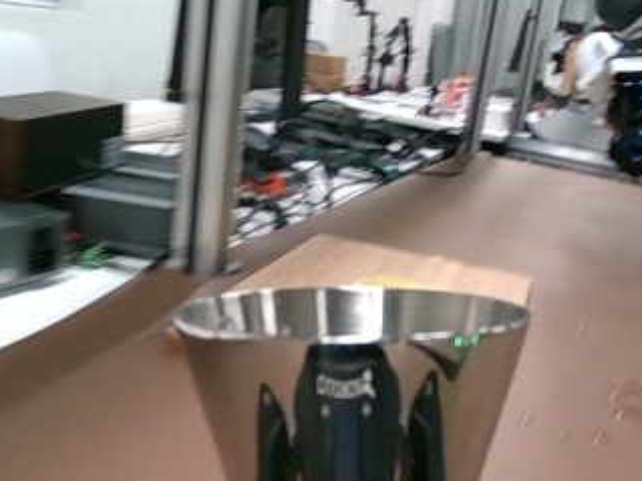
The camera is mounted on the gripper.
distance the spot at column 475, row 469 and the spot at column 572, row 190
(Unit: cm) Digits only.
146.9
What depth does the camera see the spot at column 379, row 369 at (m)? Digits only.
0.096
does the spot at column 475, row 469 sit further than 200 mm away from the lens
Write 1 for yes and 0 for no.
0
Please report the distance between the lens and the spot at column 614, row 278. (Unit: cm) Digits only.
90.8
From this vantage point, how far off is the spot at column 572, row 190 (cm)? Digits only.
149.5
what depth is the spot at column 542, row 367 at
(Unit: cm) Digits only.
61.1
